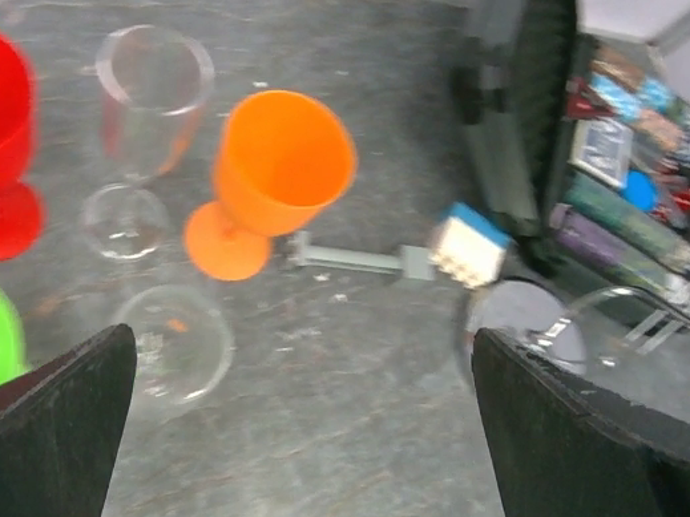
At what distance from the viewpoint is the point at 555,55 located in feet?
2.236

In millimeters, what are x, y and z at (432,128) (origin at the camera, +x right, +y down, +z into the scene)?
(96, -143, 643)

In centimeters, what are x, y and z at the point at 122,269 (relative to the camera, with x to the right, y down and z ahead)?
(-17.9, 0.9, 45.1)

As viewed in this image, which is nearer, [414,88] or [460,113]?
[460,113]

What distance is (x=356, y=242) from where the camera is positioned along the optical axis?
55.3 cm

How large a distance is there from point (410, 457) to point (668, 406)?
1.119 feet

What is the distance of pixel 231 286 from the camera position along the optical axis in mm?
486

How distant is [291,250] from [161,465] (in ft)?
0.660

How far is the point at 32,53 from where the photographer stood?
0.477 metres

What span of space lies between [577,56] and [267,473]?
587mm

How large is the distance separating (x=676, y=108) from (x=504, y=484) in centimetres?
75.8

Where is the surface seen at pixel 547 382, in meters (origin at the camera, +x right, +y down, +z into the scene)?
(0.037, 0.023, 0.106)

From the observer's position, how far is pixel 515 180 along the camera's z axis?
515 millimetres

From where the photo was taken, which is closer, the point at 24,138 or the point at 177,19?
the point at 24,138

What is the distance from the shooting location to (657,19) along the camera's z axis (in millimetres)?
872

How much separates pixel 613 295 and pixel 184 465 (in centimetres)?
45.6

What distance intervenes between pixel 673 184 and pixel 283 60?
480mm

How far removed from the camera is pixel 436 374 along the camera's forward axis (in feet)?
1.778

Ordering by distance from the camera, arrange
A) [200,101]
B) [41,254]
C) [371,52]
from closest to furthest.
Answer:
[200,101] → [41,254] → [371,52]

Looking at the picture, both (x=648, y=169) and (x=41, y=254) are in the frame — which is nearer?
(x=41, y=254)

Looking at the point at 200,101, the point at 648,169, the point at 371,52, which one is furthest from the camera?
the point at 648,169

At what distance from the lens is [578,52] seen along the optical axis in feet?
2.309

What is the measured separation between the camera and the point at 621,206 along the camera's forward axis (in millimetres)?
635
